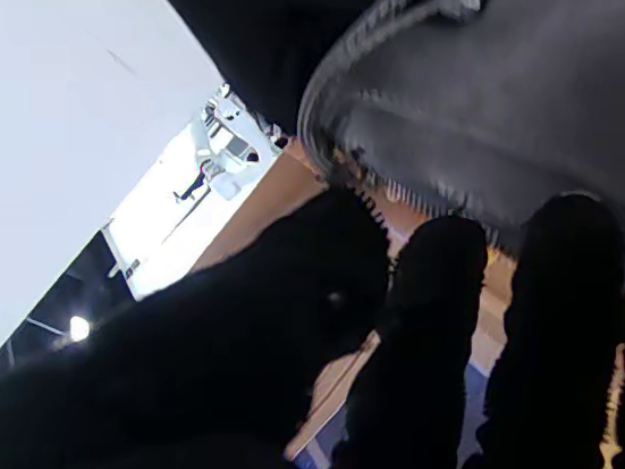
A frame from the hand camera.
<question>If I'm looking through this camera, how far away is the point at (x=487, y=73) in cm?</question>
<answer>17.5</answer>
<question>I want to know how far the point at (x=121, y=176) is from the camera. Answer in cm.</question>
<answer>124.4</answer>
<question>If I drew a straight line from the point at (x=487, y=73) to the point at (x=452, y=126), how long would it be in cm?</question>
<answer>1.8</answer>
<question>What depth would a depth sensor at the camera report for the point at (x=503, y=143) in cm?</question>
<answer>16.8</answer>
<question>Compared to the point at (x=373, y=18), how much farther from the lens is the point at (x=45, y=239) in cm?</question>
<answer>105.7</answer>
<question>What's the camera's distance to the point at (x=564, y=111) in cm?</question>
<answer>16.0</answer>
